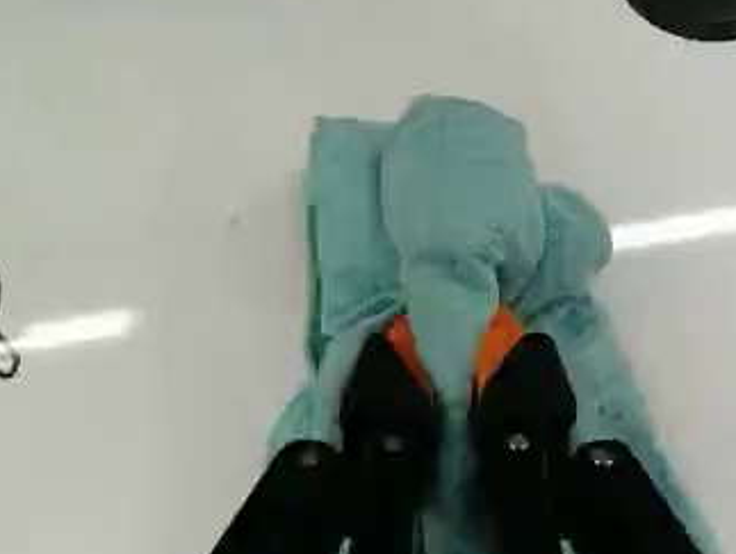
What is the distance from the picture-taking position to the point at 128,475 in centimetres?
22.3

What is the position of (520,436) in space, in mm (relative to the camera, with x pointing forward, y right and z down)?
(121, 34, 35)

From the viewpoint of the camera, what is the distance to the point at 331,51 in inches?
11.12

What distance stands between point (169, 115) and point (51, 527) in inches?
7.10

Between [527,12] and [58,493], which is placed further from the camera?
[527,12]

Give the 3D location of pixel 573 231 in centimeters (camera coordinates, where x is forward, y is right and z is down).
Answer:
(16.4, 6.5, -1.4)

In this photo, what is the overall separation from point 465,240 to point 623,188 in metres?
0.125

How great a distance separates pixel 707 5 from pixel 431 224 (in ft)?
0.776

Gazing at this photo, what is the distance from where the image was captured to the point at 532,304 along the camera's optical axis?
16.2 cm

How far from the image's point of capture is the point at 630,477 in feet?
0.378

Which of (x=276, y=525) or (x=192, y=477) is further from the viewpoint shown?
(x=192, y=477)

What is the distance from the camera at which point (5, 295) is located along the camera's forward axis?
0.258 metres

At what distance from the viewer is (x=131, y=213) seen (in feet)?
0.866

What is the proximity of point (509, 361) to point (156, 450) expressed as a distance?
15.2 centimetres

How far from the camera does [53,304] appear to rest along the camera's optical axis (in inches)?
9.98

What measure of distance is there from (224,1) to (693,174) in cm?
26.4

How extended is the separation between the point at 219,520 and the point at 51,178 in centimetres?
17.6

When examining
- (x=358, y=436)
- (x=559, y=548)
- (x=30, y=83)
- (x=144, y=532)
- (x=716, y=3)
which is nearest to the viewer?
(x=559, y=548)

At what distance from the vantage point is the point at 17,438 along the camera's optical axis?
0.235 metres

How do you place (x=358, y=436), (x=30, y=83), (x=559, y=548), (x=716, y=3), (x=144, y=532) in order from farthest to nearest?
(x=30, y=83) > (x=716, y=3) > (x=144, y=532) > (x=358, y=436) > (x=559, y=548)

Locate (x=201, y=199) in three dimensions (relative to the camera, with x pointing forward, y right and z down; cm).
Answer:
(26.1, -7.4, -3.6)

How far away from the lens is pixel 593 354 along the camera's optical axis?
16.2cm

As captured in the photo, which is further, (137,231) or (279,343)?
(137,231)
